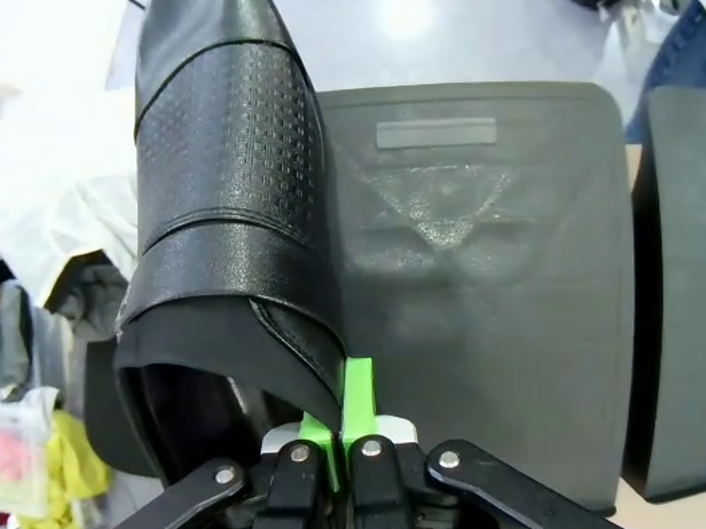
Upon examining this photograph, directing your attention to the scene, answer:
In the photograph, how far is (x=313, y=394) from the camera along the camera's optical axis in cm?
11.6

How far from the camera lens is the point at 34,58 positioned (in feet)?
5.579

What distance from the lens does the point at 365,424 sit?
4.64 inches

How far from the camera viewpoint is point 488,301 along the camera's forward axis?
242 mm

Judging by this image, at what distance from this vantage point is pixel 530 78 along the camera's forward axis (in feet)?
4.333

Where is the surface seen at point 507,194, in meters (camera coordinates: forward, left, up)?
(0.238, -0.079, 0.036)

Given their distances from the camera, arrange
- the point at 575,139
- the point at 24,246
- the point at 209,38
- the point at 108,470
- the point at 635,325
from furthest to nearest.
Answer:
the point at 108,470
the point at 24,246
the point at 635,325
the point at 575,139
the point at 209,38

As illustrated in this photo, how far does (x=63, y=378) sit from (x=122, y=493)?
1.335 ft

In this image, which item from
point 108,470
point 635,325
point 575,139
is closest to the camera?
point 575,139

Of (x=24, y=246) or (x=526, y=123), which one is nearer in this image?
(x=526, y=123)

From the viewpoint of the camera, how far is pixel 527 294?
0.787 ft

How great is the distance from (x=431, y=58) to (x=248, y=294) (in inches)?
56.38

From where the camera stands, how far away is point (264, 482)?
102 millimetres

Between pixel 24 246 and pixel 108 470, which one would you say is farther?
pixel 108 470

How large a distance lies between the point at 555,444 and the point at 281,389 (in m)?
0.196

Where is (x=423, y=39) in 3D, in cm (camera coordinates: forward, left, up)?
(139.1, -22.3, 70.1)

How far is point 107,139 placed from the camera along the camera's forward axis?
0.595 m

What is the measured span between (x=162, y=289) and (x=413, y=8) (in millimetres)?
1573

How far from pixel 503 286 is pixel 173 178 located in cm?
17.2

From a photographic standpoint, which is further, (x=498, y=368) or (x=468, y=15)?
(x=468, y=15)

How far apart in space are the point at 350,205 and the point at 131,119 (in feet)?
1.521

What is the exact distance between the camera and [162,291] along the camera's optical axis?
0.379 feet

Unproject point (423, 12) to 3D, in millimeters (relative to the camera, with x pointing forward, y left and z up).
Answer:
(1414, -233, 814)
